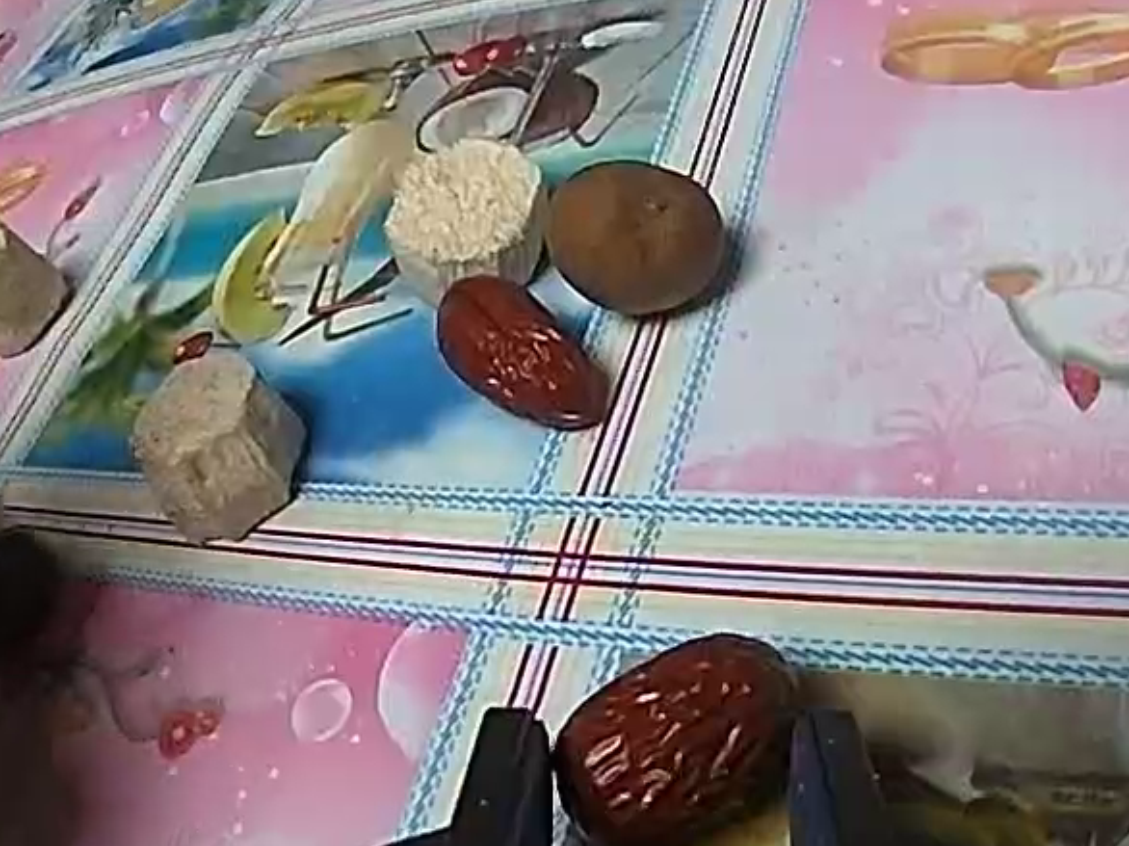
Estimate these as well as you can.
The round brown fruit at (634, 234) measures 26 millimeters across.
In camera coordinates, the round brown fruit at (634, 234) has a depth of 166 millimeters.
